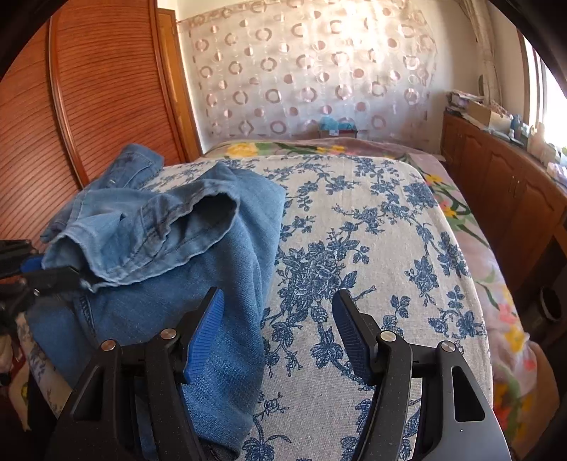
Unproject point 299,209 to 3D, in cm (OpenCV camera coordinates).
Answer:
(2.5, -2.9, 24.2)

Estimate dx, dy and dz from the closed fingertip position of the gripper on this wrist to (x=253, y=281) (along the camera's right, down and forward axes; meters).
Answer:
(-0.016, -0.008, 0.002)

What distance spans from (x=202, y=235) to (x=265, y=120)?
80.59 inches

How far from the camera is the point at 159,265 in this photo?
13.7 cm

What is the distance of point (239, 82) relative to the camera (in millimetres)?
1676

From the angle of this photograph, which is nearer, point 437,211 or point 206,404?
point 206,404

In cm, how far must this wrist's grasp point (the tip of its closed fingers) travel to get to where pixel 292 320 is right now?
2.8

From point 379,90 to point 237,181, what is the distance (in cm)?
191.3

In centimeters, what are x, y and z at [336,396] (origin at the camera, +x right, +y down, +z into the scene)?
(3.4, 9.3, 9.8)

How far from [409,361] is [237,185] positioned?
196 mm

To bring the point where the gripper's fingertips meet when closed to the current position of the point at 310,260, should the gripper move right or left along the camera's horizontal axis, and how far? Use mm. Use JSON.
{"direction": "right", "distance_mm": 27}

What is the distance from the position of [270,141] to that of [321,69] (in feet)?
3.083

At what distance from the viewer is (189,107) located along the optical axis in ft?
6.148

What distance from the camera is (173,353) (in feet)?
0.215

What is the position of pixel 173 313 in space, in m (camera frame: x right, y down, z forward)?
(-0.062, 0.047, 0.114)

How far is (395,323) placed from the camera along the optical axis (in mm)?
127

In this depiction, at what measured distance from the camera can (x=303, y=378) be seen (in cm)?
11.0

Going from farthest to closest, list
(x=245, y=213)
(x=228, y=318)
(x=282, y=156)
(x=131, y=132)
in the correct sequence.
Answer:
(x=131, y=132), (x=282, y=156), (x=245, y=213), (x=228, y=318)

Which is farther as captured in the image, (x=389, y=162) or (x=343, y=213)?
(x=389, y=162)

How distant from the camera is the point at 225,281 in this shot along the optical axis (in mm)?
130

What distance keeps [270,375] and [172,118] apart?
4.718ft

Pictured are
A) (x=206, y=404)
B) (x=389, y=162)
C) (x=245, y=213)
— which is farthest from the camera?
(x=389, y=162)

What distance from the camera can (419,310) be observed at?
0.129 metres

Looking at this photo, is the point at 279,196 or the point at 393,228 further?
the point at 279,196

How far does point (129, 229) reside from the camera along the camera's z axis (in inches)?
5.96

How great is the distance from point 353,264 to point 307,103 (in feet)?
6.400

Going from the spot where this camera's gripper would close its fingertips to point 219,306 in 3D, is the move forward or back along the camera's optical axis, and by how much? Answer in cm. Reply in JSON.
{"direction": "back", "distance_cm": 2.5}
